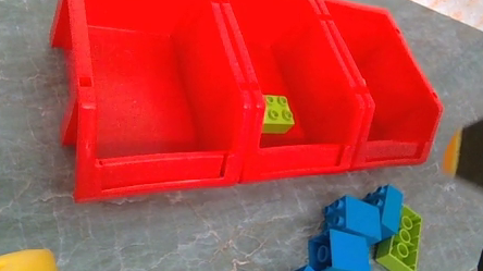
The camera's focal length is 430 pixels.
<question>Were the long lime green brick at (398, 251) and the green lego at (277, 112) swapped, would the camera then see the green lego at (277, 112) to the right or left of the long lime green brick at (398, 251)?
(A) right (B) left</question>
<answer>(A) right</answer>
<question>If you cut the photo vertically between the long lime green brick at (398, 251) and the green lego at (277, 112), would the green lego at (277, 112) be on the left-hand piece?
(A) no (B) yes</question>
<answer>(B) yes</answer>
